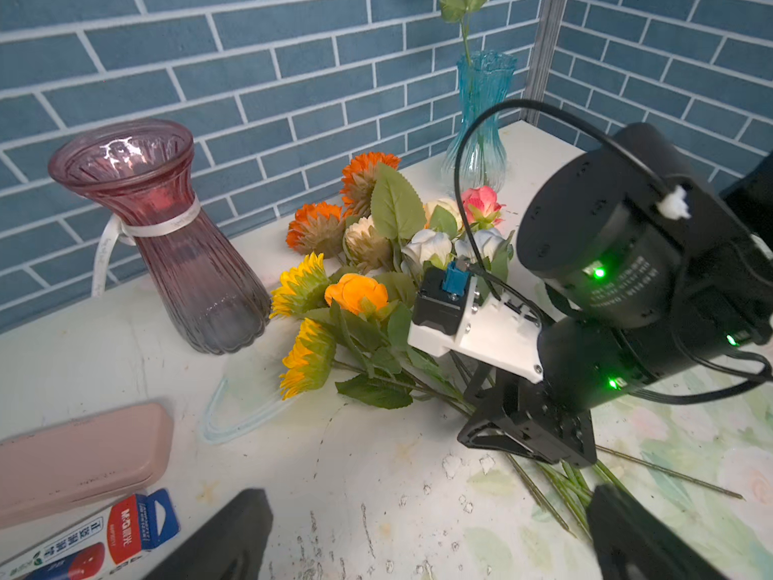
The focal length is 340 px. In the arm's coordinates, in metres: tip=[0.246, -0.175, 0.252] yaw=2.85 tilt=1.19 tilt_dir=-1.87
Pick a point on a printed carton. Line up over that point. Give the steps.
Printed carton: at (84, 541)
Where the gripper would land: (419, 575)
Offset right in the image: about -0.274 m
Offset up in the image: about 0.019 m
Image right, in the arm's axes = (cos(yaw), sin(yaw)) = (cos(2.85), sin(2.85)) = (-0.958, 0.287)
Image up, in the arm's axes = (-sin(yaw), cos(yaw)) = (-0.287, -0.958)
Move = offset right * image right + offset up * image up = -0.274 * (-0.958, 0.287) + 0.019 * (-0.287, -0.958) = (0.257, -0.097) m
Target = tip + move = (0.246, -0.175) + (0.257, -0.097) = (0.503, -0.272) m
Length of the move = sqrt(0.257^2 + (-0.097)^2) = 0.275 m
Lined up before moving (within 0.02 m)? 0.275 >= 0.02, so no
